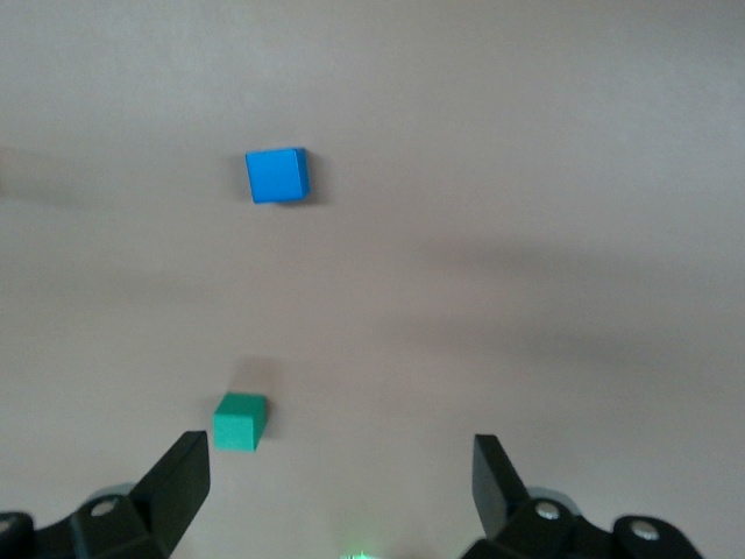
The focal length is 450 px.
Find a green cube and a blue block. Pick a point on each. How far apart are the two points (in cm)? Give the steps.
Green cube: pixel (239, 419), depth ≈ 52.4 cm
Blue block: pixel (277, 171), depth ≈ 43.1 cm
Difference across the image ≈ 27.4 cm
Depth difference = 52.4 - 43.1 = 9.3 cm
Straight-line distance = √(difference across the image² + depth difference²) = √(27.4² + 9.3²) = 28.9 cm
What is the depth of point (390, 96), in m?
0.45
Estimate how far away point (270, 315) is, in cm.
53.2
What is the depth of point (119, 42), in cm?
44.2
